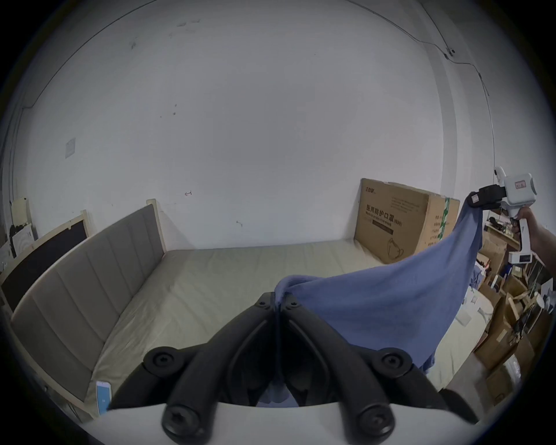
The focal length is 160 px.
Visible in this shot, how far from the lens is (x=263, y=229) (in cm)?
114.4

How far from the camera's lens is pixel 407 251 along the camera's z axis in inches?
29.38

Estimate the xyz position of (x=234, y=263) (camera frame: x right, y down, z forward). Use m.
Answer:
(-0.260, 0.239, 0.932)

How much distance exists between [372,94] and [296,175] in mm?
986

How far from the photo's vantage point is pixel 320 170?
1.076 m

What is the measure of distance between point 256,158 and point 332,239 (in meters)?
0.847

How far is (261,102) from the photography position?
33.75 inches

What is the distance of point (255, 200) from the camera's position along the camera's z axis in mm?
1068

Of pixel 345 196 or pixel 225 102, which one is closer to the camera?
pixel 225 102

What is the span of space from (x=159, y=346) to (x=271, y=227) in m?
0.956

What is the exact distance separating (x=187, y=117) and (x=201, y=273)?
96.3cm

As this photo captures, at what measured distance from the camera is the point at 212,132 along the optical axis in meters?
0.872

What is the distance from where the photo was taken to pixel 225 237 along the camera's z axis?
3.650 feet

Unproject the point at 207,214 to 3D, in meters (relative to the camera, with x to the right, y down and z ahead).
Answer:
(-0.475, -0.058, 1.038)

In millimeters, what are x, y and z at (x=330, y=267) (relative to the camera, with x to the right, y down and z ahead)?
(302, 257, 899)

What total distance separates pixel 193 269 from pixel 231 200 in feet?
1.632

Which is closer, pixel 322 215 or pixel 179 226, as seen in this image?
pixel 179 226

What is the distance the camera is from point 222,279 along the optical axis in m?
0.787

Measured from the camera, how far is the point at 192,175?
0.935 m

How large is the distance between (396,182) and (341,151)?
2.109 ft
